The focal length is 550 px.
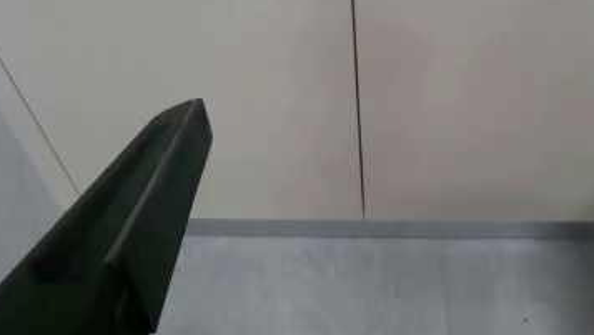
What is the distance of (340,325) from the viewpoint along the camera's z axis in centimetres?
84.2

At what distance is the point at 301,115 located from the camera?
2.241 ft

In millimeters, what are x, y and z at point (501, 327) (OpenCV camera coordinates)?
(311, 243, 798)

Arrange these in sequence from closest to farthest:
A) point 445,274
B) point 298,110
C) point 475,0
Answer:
point 475,0, point 298,110, point 445,274

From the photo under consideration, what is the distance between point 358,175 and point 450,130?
14.8 centimetres

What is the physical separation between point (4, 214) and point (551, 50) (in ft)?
2.31

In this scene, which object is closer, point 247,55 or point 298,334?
point 247,55

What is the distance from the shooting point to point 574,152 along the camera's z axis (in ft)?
2.21

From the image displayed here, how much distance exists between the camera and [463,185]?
74.9cm

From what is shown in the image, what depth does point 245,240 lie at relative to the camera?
0.98 metres

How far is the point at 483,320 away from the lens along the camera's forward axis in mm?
811

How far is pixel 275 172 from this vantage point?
0.77m

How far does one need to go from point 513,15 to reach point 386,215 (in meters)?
0.37

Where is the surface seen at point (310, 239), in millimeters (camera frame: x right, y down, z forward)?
(27, 124, 959)

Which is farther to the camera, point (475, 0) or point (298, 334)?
point (298, 334)

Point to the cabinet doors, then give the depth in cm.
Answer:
(508, 32), 55.8 cm

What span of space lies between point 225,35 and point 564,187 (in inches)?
19.79

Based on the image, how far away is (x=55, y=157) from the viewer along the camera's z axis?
0.79 metres
